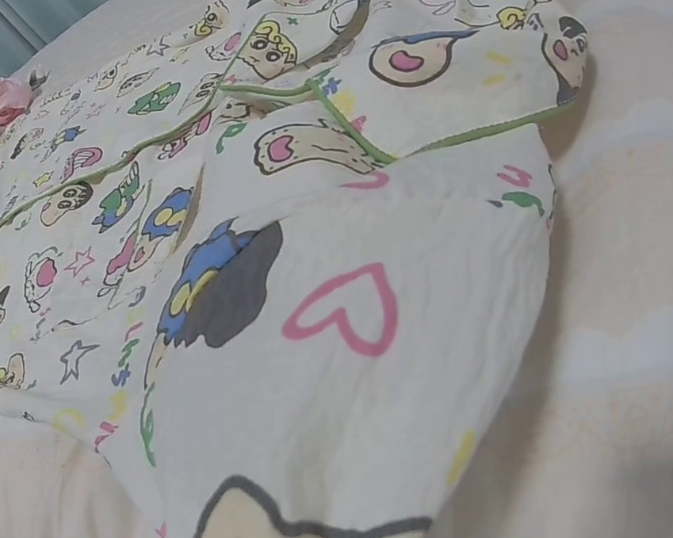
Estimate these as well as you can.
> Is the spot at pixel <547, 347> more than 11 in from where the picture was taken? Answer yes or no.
No.
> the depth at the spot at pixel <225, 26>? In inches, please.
14.8 in.
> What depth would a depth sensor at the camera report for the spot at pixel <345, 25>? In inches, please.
10.2 in.
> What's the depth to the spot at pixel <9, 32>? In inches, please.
49.4 in.
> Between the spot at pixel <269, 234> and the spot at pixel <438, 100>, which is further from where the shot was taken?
The spot at pixel <438, 100>.
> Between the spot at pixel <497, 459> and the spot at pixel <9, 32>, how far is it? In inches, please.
79.6 in.
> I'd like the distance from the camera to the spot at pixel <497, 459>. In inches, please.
4.2 in.
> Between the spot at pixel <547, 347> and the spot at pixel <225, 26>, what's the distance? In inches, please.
15.6 in.
